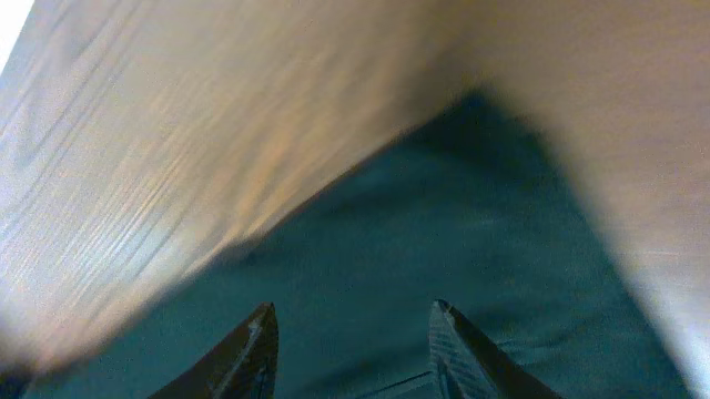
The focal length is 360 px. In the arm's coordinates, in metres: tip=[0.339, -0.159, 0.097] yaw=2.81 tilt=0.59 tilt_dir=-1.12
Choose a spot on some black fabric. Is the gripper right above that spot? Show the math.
Black fabric: pixel (452, 223)
Spot straight below the gripper: (438, 258)
Gap right in the picture ≈ 0.006 m
Gap up in the picture ≈ 0.019 m
Picture right, in the arm's axes = (cos(yaw), sin(yaw)) = (cos(2.81), sin(2.81)) = (-0.946, 0.326)
Picture up, in the arm's axes = (-sin(yaw), cos(yaw)) = (-0.326, -0.946)
Move = gap right × picture right + gap up × picture up = 0.006 × (-0.946, 0.326) + 0.019 × (-0.326, -0.946) = (-0.012, -0.016) m
New position = tip + move = (0.339, -0.159) + (-0.012, -0.016) = (0.327, -0.175) m
Distance to move = √((-0.012)² + (-0.016)²) = 0.02000 m
Lined up (within 0.02 m)? 0.02000 ≥ 0.02, so no
